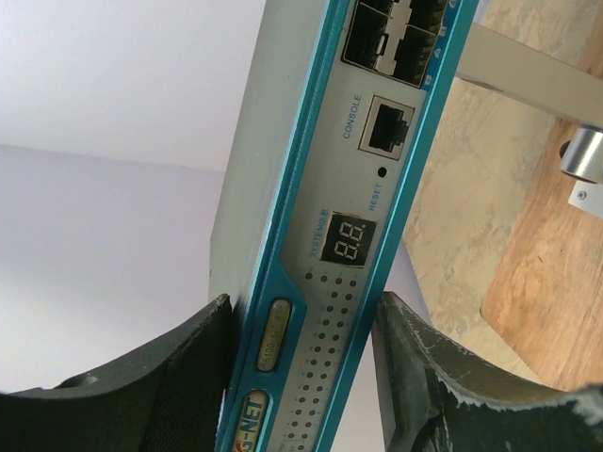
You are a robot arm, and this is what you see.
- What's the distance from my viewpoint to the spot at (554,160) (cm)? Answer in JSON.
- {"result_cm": 39.4}
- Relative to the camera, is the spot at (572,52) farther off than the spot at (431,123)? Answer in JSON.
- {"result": true}
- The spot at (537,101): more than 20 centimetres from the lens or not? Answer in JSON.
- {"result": true}
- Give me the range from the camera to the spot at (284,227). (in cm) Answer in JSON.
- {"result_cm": 11.4}
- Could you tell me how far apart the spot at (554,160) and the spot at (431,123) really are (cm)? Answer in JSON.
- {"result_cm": 35.8}
